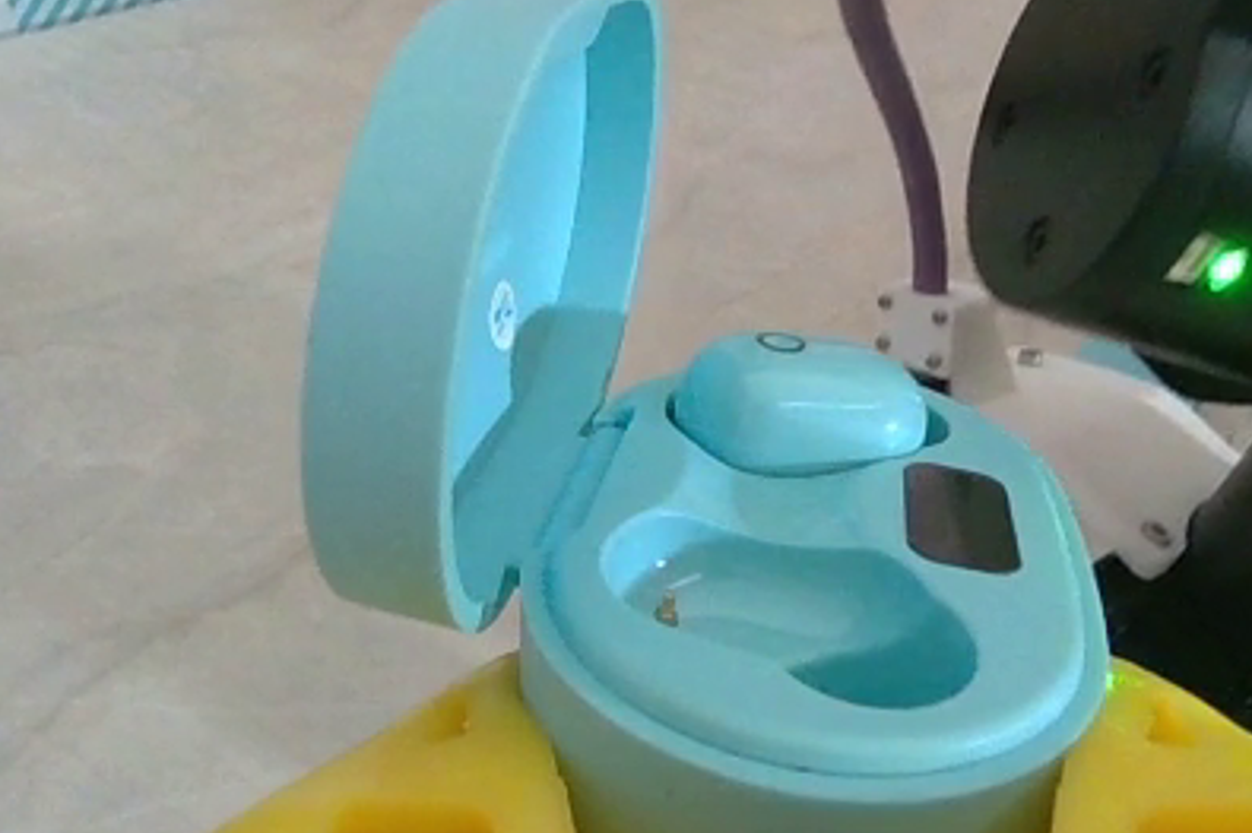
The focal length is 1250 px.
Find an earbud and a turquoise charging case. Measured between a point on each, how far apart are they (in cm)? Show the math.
Earbud: at (774, 403), depth ≈ 9.8 cm
Turquoise charging case: at (816, 650), depth ≈ 8.4 cm
Gap in the image plane ≈ 1.6 cm
Depth gap = 9.8 - 8.4 = 1.4 cm
Straight-line distance = √(gap in the image plane² + depth gap²) = √(1.6² + 1.4²) = 2.1 cm
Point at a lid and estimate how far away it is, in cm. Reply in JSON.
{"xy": [480, 264], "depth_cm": 7.8}
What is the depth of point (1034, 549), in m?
0.091
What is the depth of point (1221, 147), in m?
0.139
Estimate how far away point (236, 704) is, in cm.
32.6
